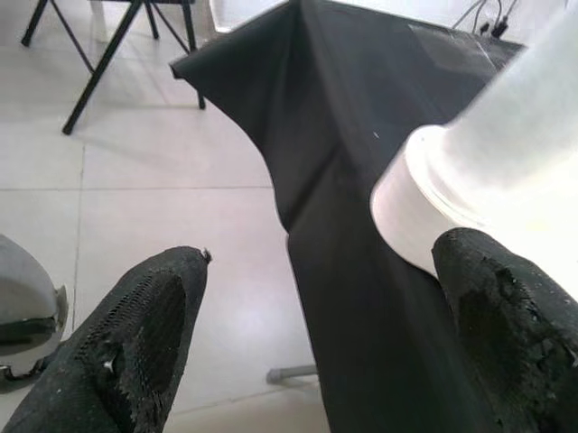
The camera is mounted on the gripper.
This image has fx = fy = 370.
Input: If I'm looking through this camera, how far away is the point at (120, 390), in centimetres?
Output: 6.1 cm.
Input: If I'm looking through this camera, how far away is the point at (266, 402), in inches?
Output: 33.0 in.
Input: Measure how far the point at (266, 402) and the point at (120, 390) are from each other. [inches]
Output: About 34.6 in, straight-line.
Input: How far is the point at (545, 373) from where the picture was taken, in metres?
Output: 0.060 m, roughly.
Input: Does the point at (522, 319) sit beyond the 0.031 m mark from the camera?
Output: yep
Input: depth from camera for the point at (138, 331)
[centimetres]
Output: About 6.7 cm.
